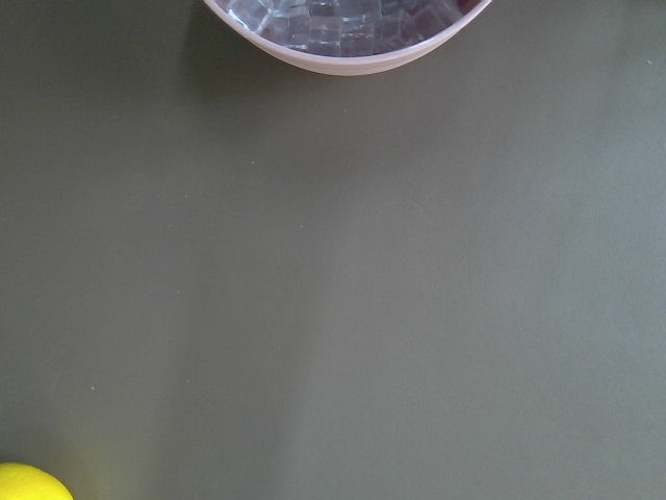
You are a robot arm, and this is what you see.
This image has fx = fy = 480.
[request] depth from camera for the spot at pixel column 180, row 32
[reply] 346 mm
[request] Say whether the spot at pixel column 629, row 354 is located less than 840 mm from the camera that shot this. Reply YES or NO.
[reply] YES
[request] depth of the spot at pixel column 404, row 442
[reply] 342 mm
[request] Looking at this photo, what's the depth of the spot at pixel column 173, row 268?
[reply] 348 mm
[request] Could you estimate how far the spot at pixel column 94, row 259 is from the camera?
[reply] 350 mm
